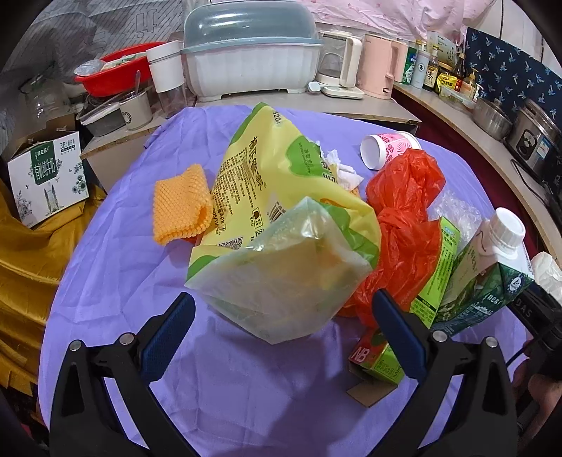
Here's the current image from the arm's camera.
depth margin the spot at pixel (167,108) over the yellow bag seen at (281,218) (mm) ... 335
the yellow bag seen at (281,218) distance from the spot at pixel (416,294) (mm) ... 93
nearer to lens (the spot at pixel (264,377) / the spot at pixel (358,135)) ... spot at pixel (264,377)
closer to viewer the spot at pixel (208,145) vs the spot at pixel (416,294) ... spot at pixel (416,294)
the spot at pixel (331,395) distance to camera (mm) ... 128
